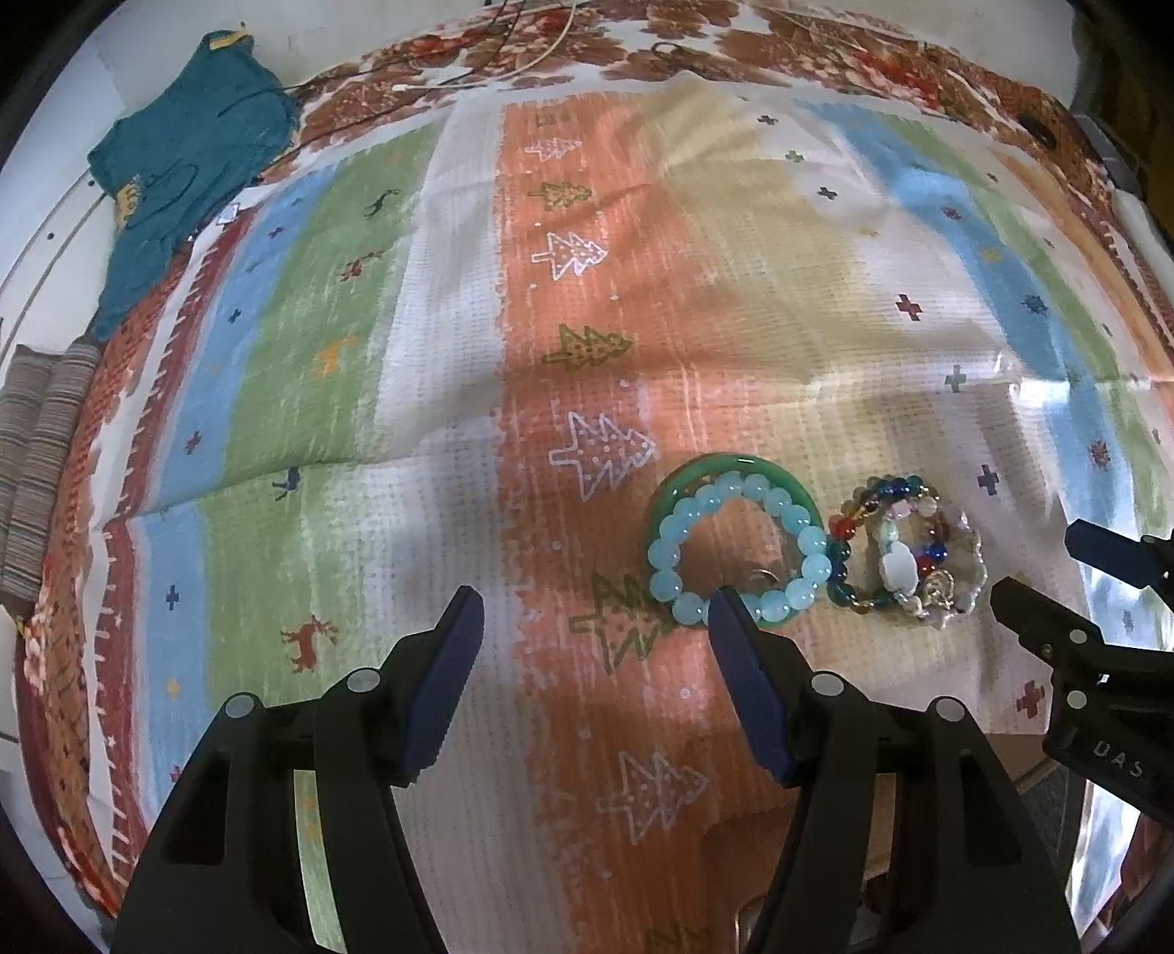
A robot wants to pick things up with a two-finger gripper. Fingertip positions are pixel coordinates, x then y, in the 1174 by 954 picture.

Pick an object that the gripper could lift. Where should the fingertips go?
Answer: [[860, 592], [927, 562]]

